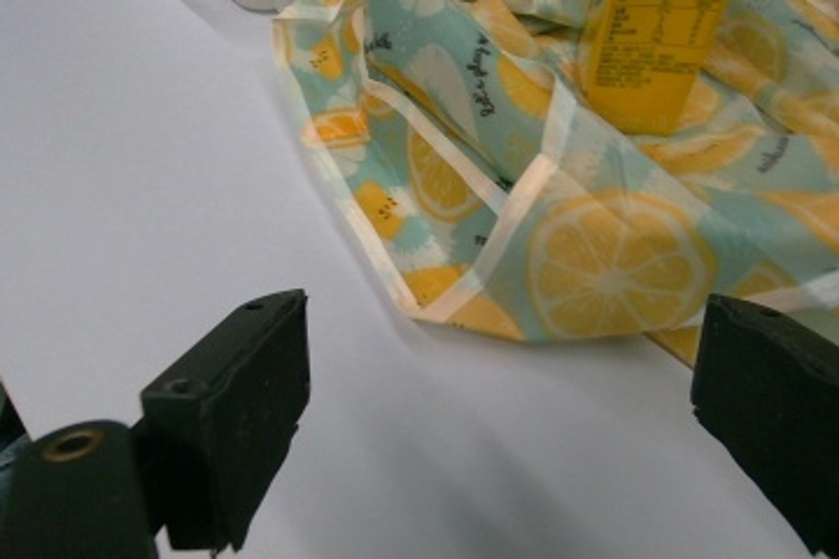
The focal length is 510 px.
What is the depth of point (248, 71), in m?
0.25
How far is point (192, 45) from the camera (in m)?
0.26
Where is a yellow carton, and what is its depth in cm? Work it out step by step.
Position in the image: (649, 36)
Opposite edges: (583, 67), (700, 67)
Span in the image = 700 - 583 = 117 px
Actual span ≈ 4.4 cm
Distance from the camera = focal length · actual span / span in the image = 510 · 4.4 / 117 = 19.2 cm
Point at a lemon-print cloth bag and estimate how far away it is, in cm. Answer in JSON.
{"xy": [548, 227], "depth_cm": 14.4}
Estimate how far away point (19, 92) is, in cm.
24.3
